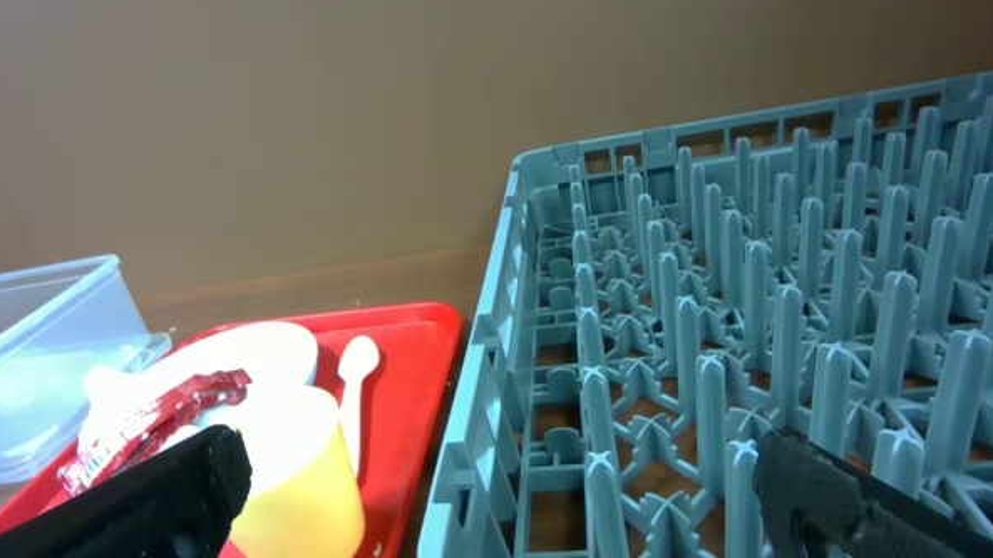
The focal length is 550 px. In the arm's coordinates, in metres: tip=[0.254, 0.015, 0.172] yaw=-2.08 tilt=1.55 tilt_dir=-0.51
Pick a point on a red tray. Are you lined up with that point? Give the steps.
Red tray: pixel (412, 330)
Going straight down, the gripper lands: below the picture
Error right in the picture ≈ -0.115 m
Error up in the picture ≈ 0.339 m
Picture right, in the arm's axes = (cos(yaw), sin(yaw)) = (cos(-2.08), sin(-2.08)) = (-0.487, -0.873)
Picture up, in the arm's axes = (-sin(yaw), cos(yaw)) = (0.873, -0.487)
Move = error right · picture right + error up · picture up = -0.115 · (-0.487, -0.873) + 0.339 · (0.873, -0.487) = (0.352, -0.065) m
Target = tip + move = (0.254, 0.015) + (0.352, -0.065) = (0.606, -0.050) m
Length of the move = √(0.352² + (-0.065)²) = 0.358 m
Lined up (within 0.02 m)? 0.358 ≥ 0.02, so no
